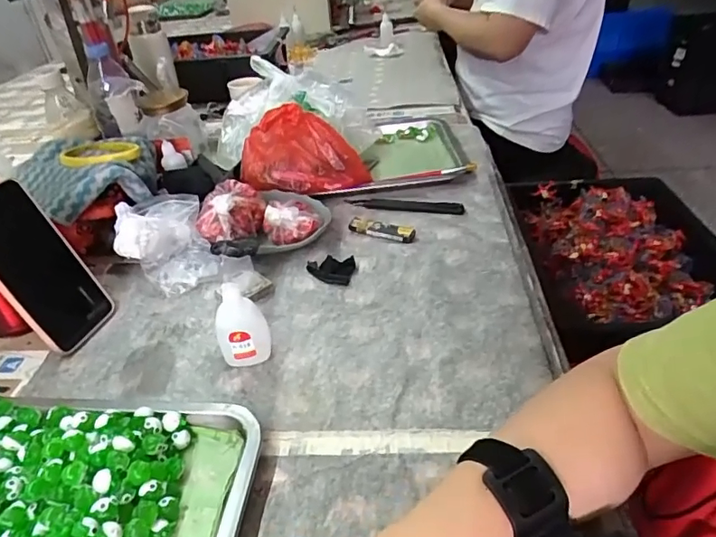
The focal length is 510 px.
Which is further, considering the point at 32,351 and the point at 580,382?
the point at 32,351

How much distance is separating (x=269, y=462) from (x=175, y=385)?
120mm

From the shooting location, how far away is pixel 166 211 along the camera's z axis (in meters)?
0.570

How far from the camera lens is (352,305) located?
0.508 meters

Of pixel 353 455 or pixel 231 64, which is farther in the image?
pixel 231 64

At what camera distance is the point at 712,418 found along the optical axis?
0.273m

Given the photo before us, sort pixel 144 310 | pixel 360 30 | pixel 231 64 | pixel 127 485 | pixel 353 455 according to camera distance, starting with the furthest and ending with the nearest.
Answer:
pixel 360 30 > pixel 231 64 > pixel 144 310 > pixel 353 455 > pixel 127 485

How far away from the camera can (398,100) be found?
950 mm

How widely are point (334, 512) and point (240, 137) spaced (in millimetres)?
537

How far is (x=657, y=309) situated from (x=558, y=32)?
56.9 cm

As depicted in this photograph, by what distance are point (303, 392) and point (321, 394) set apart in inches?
0.66

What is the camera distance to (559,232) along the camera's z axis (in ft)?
3.117

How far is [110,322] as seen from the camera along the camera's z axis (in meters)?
0.512

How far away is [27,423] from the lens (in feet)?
1.264

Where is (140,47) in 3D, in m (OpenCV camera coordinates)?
(-0.385, -0.391, 0.891)

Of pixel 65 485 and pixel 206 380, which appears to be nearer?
pixel 65 485

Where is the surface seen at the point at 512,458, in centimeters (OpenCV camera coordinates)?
(8.7, 10.8, 29.7)

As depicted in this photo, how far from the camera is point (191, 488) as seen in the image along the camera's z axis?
36.0 centimetres

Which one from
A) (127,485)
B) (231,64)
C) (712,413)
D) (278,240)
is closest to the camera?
(712,413)

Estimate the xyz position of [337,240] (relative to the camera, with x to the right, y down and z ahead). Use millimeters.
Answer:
(-24, -33, 597)

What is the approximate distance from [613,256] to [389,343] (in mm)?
573

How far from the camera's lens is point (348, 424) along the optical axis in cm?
39.9

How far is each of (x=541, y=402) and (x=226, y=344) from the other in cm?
25.6
